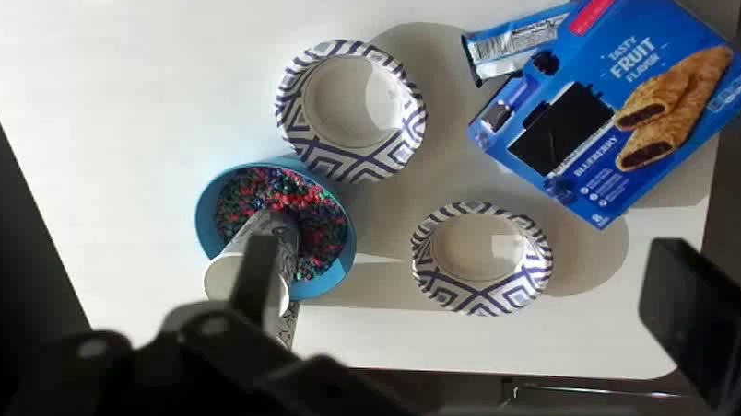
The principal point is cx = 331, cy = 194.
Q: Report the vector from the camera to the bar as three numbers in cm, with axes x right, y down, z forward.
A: (16.1, -13.2, 59.1)
